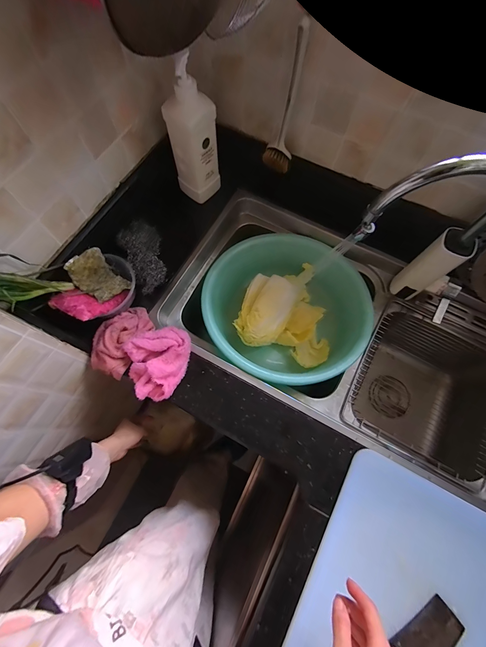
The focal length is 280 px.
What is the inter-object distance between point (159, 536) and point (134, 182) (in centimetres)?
70.5

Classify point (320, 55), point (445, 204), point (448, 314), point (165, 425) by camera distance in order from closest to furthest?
point (320, 55) < point (445, 204) < point (448, 314) < point (165, 425)

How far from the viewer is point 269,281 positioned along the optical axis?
2.264 ft

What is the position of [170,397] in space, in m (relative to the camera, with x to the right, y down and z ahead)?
(-0.140, 0.144, 0.547)

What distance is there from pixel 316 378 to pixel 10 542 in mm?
488

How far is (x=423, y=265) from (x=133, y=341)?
58.4 cm

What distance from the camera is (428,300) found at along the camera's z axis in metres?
0.67

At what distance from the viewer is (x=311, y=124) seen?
0.56 m

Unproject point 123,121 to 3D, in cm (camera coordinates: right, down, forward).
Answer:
(-22.1, -37.5, 52.3)

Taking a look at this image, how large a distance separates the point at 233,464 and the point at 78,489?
32.67 inches

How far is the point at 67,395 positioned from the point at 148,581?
1.160 feet

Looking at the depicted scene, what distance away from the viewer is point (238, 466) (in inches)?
46.26

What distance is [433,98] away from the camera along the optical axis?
1.458ft

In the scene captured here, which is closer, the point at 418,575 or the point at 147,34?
the point at 147,34

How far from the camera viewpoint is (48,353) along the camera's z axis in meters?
0.47

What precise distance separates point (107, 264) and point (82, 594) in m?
0.53

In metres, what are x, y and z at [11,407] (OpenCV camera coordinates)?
(-0.365, 0.133, 0.447)

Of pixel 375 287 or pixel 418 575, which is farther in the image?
pixel 375 287

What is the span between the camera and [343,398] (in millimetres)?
601

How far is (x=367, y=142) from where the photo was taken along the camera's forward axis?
21.48 inches

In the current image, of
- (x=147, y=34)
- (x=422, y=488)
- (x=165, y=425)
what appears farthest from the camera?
(x=165, y=425)

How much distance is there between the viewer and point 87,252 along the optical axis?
56.3 cm
